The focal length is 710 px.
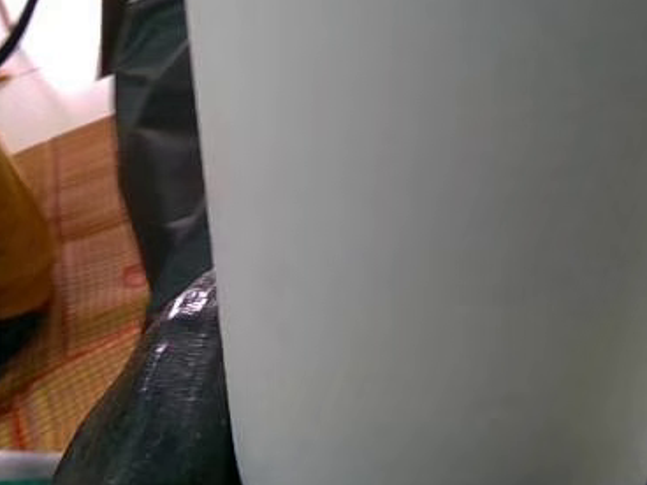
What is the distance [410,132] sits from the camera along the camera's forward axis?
0.048 metres

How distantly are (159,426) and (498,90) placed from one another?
3.9 cm

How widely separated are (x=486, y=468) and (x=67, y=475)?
0.110 feet

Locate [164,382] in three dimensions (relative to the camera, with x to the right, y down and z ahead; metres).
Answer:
(-0.014, 0.012, 0.064)

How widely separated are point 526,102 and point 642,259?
0.62 inches

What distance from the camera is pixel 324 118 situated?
49 mm

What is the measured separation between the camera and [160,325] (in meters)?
0.071

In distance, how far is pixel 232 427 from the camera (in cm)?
6.3

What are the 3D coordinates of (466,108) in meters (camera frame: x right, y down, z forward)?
(0.009, -0.009, 0.046)

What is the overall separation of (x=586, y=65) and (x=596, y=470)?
0.102 ft

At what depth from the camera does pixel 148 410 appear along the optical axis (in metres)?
0.062

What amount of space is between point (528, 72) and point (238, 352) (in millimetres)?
31

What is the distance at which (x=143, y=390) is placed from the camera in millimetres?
63

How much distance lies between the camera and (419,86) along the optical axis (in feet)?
0.151

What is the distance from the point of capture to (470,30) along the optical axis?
0.044 meters

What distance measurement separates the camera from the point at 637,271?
0.052 m

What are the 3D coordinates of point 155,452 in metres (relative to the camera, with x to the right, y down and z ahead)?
(-0.014, 0.017, 0.059)

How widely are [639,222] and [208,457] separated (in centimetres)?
3.9
